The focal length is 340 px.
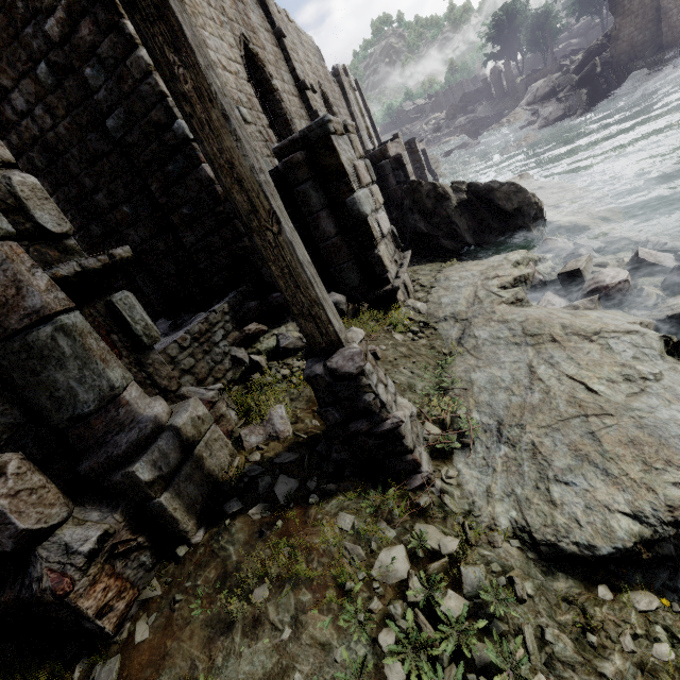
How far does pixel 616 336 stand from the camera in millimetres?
4059

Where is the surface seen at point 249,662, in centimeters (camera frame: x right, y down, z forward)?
(-55, 195, 205)

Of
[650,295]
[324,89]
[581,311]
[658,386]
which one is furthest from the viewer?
[324,89]

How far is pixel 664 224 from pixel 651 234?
47 centimetres

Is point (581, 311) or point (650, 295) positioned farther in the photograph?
point (650, 295)

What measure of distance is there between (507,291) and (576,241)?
3223 mm

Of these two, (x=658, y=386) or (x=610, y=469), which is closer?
(x=610, y=469)

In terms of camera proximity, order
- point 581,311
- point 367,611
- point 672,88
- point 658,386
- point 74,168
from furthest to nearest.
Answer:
point 672,88, point 74,168, point 581,311, point 658,386, point 367,611

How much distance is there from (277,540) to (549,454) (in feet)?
8.09

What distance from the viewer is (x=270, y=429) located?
3.80m

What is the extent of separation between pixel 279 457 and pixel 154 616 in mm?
1480

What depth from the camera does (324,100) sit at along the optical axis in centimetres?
1786

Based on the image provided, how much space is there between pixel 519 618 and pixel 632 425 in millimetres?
1857

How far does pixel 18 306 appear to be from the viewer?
2.39 meters

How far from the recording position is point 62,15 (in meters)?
5.29

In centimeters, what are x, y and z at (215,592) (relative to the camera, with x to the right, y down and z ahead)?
(-90, 182, 245)

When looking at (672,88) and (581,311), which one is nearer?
(581,311)

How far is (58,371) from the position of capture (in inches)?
98.6

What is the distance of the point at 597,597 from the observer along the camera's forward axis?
2.24m

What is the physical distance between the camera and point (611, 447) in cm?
280

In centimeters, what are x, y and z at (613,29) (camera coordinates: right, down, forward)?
(2409, -2736, 2994)

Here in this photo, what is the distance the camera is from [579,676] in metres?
1.89

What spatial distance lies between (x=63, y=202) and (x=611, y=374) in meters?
10.2
